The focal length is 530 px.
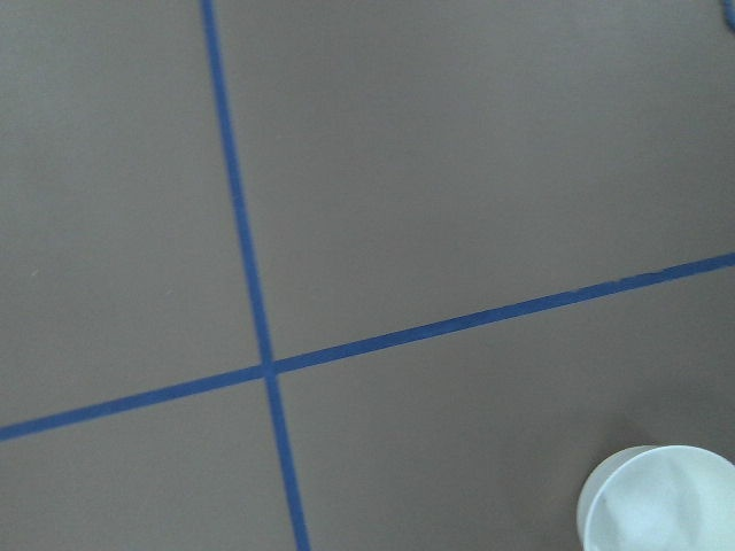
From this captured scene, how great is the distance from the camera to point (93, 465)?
1.297 feet

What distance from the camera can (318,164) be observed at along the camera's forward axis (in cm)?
41.1

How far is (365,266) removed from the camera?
40.5 centimetres

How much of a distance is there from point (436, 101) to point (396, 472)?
0.927 ft

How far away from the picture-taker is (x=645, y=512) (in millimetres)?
384

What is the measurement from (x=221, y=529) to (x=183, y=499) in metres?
0.035

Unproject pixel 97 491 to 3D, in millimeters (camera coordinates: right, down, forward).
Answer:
(-200, 158, 394)

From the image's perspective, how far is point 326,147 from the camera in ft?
1.350

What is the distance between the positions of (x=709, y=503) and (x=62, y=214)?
1.714ft

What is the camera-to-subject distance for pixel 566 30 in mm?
417

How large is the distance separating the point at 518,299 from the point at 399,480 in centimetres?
16.1

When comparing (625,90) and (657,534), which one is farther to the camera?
(625,90)

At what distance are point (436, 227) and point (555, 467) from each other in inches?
7.78

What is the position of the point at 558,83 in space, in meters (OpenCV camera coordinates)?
(0.148, -0.152, 0.414)

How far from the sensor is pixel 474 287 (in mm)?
403

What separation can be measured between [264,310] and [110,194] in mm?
149

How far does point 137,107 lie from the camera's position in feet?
1.361

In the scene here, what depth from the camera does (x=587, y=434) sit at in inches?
15.51

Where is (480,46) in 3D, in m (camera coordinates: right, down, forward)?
(0.088, -0.181, 0.417)
